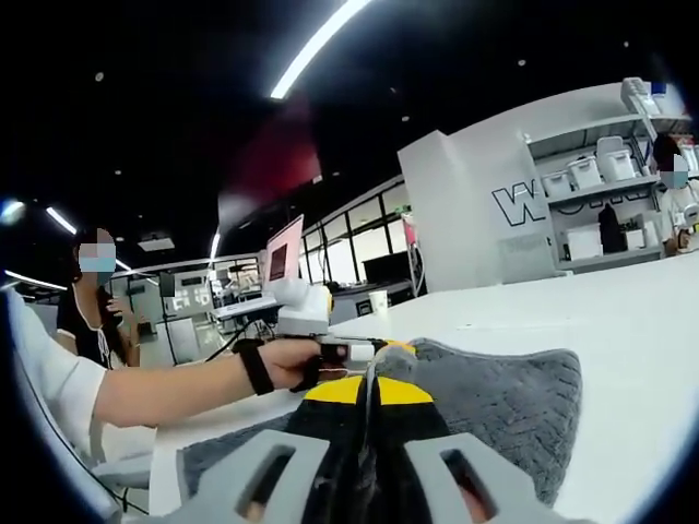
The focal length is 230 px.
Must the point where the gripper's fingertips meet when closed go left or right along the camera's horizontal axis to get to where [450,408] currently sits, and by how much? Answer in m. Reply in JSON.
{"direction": "right", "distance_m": 0.070}

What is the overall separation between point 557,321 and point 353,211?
15.461 feet

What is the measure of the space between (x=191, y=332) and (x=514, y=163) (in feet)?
16.989

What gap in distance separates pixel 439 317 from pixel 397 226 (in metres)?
3.555

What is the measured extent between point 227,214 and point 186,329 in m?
3.317

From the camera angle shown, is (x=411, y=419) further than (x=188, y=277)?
No

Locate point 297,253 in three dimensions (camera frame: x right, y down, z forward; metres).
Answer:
(-0.196, -0.059, 0.674)

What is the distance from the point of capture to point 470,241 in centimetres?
241.4

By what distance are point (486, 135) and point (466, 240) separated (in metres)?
1.378

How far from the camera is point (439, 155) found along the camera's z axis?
2481mm

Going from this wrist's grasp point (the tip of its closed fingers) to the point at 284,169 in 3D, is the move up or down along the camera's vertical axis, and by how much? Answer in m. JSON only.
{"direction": "up", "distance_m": 0.376}

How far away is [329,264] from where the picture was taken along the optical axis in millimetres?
5542

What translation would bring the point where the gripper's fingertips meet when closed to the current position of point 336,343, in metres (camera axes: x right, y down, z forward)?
(-0.042, 0.028, 0.137)

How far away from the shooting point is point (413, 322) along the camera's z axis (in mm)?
617

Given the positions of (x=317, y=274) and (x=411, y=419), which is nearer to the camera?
(x=411, y=419)

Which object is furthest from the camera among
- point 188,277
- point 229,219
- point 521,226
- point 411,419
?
point 188,277

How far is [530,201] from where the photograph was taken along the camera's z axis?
1959mm

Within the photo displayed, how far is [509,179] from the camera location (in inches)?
82.22

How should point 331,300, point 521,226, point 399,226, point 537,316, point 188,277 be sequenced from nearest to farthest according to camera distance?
point 331,300, point 537,316, point 521,226, point 399,226, point 188,277

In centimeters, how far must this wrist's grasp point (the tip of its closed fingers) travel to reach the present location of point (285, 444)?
8.1

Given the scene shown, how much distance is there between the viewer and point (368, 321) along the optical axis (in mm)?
755

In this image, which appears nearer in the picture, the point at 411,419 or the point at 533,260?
the point at 411,419

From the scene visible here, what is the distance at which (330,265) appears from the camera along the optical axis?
5527 mm

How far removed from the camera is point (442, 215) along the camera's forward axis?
2594mm

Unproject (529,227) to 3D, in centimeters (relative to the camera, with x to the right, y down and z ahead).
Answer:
(183.9, -50.6, 202.9)

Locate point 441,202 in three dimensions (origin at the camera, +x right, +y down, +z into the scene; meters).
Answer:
(0.955, -0.858, 2.584)

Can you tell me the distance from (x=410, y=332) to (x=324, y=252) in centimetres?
512.3
